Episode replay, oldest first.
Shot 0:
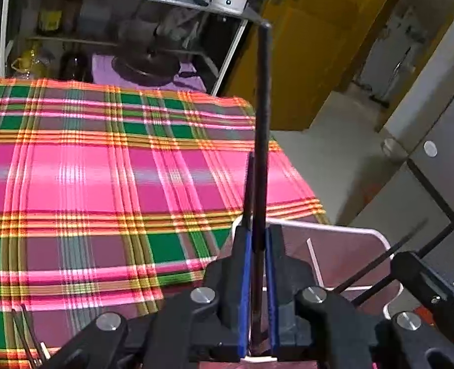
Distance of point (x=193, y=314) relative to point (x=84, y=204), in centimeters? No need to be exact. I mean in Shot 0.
Around 28 cm
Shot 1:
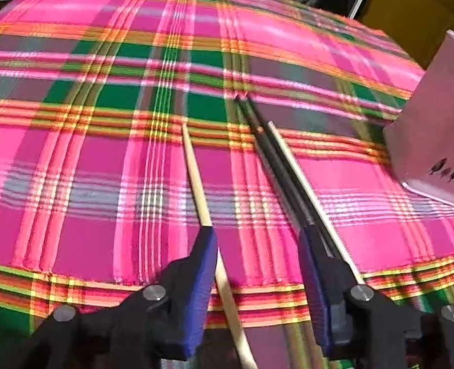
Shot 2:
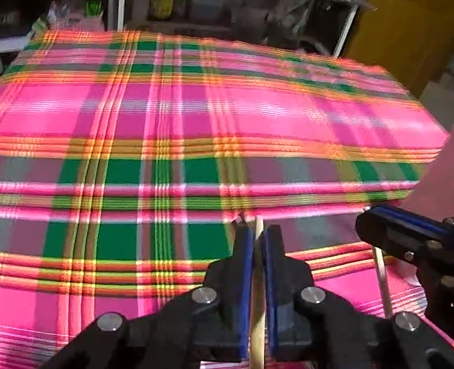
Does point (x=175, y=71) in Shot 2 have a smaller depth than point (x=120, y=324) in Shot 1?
No
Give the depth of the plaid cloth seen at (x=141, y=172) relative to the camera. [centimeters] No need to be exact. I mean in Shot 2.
Around 29 cm
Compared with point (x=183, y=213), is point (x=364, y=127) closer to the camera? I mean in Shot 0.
No
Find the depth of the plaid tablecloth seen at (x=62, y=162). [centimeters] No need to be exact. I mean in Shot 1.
Around 19 cm
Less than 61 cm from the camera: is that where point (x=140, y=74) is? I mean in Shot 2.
Yes
